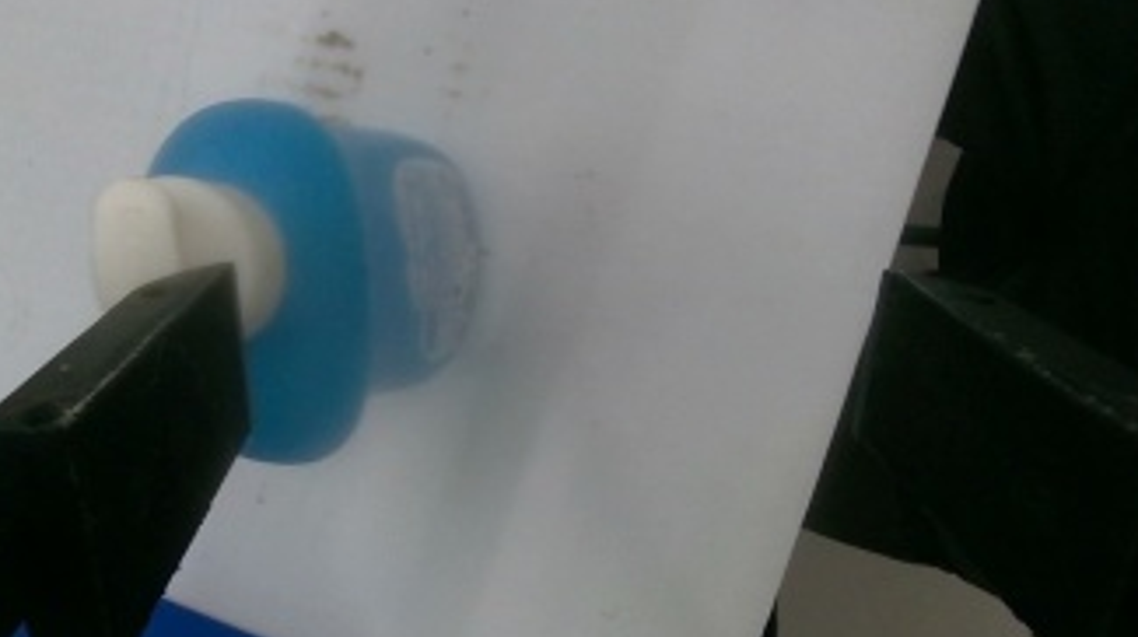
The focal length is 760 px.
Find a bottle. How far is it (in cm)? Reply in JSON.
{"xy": [330, 204], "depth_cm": 15.8}
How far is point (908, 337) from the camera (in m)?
0.091
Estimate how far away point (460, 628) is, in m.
0.330
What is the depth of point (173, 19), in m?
0.330
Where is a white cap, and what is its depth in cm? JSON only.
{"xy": [173, 222], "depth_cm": 12.5}
